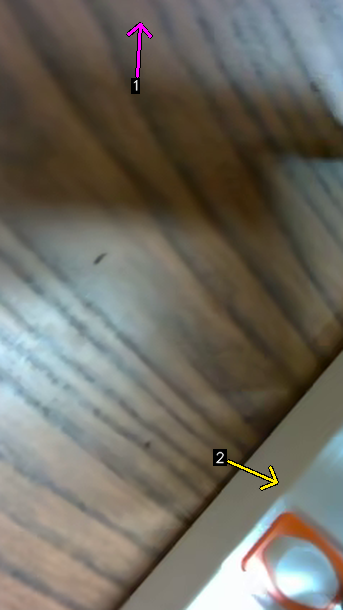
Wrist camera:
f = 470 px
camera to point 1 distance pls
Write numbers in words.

nine centimetres

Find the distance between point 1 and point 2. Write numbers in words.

nine centimetres

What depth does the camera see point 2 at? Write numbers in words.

nine centimetres

